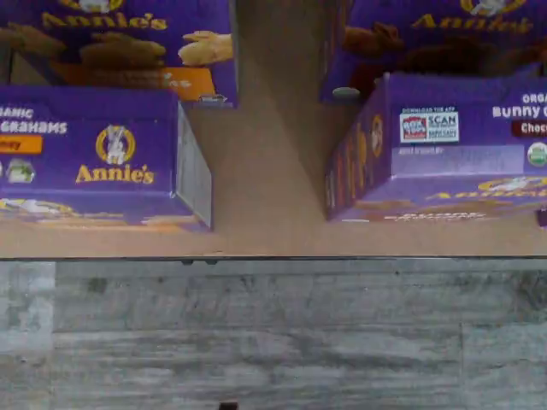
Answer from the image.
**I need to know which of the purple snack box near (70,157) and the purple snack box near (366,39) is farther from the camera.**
purple snack box near (366,39)

